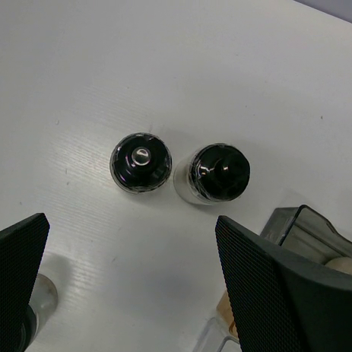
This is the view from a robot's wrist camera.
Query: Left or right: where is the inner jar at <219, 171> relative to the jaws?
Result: Right
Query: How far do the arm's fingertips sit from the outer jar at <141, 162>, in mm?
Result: 118 mm
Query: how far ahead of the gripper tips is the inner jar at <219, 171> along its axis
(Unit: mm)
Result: 95 mm
